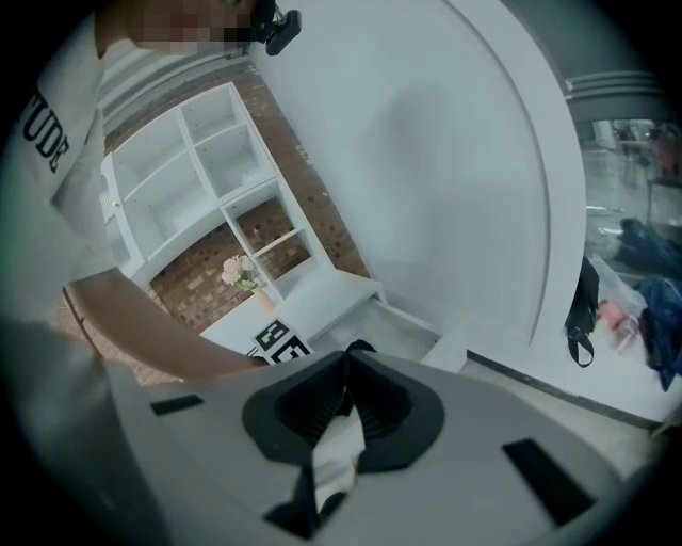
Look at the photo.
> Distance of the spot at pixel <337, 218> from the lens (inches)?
Roughly 43.3 in.
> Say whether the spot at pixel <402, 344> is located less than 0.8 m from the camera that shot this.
Yep.
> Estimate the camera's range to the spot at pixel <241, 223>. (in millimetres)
Roughly 831 mm.
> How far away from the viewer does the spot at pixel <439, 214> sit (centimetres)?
Roughly 50.8 cm.
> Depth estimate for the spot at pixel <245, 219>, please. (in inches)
Roughly 33.0 in.
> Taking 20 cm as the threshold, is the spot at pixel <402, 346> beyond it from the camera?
Yep.
